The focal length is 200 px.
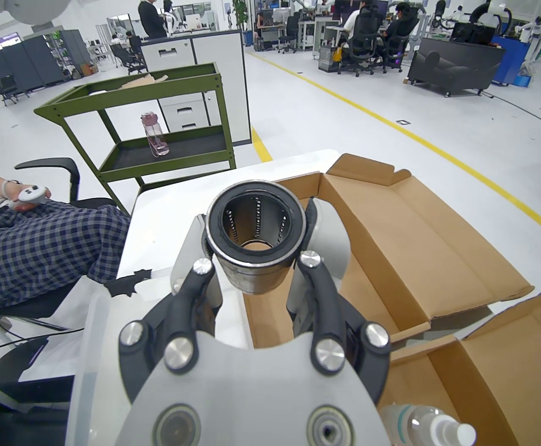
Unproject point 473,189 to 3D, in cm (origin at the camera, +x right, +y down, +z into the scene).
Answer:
(146.9, -18.1, 129.7)

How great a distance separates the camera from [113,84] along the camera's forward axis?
930 mm

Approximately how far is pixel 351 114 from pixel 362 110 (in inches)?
6.61

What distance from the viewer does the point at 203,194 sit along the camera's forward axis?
537 millimetres

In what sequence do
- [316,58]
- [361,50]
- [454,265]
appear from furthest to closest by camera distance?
[316,58], [361,50], [454,265]

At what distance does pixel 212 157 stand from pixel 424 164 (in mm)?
1624

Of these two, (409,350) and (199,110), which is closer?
(409,350)

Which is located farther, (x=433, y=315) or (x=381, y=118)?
(x=381, y=118)

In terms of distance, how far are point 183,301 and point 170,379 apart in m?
0.025

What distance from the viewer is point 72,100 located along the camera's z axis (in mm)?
698

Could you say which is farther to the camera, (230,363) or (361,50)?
(361,50)

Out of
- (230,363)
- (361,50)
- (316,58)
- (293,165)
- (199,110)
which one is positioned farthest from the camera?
(316,58)

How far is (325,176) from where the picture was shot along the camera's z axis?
425mm

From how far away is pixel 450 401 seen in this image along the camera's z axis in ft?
0.692

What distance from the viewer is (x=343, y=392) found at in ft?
0.163

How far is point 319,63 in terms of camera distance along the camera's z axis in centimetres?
390.4

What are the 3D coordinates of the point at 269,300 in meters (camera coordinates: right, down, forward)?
(0.009, 0.139, 0.326)

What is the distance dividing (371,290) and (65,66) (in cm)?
737.4

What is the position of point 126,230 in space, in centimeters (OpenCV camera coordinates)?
(-35.7, 4.2, 52.1)

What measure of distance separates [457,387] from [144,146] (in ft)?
4.794

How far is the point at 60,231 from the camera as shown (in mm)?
446

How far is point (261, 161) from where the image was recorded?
172.3cm

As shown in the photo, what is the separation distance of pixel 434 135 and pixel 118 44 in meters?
6.246
